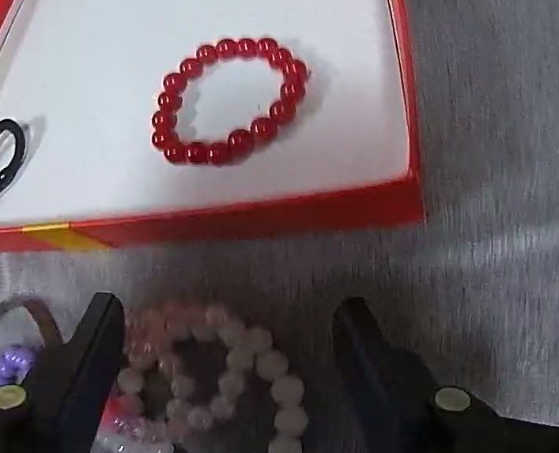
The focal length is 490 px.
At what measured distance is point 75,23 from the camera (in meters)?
0.256

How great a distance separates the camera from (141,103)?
8.15 inches

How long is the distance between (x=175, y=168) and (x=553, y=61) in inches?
6.13

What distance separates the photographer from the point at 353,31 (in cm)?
18.4

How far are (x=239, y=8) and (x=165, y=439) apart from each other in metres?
0.186

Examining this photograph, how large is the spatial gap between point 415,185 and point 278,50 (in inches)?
3.37

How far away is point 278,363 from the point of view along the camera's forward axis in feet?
0.482

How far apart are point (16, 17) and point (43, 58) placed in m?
0.083

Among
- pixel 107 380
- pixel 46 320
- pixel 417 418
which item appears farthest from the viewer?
pixel 46 320

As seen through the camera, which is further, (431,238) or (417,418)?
(431,238)

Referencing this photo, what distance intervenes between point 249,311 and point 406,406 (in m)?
0.083

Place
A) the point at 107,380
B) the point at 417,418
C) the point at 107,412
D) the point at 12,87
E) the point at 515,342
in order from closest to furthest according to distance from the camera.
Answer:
the point at 417,418 < the point at 107,380 < the point at 515,342 < the point at 107,412 < the point at 12,87

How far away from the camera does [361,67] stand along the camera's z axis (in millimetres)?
176

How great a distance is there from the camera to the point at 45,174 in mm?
213

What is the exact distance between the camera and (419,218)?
0.149 metres

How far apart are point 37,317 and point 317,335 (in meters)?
0.120

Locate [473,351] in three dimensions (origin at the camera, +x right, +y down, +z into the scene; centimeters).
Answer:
(5.7, 3.7, 13.2)

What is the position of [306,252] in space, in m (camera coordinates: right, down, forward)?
(0.009, 0.009, 0.160)

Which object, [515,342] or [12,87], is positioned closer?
[515,342]

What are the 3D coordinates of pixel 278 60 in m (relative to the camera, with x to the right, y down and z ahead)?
(0.000, -0.064, 0.181)

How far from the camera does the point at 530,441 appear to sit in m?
0.077

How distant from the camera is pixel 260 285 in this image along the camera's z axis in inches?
6.35

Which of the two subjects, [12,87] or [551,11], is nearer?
[551,11]
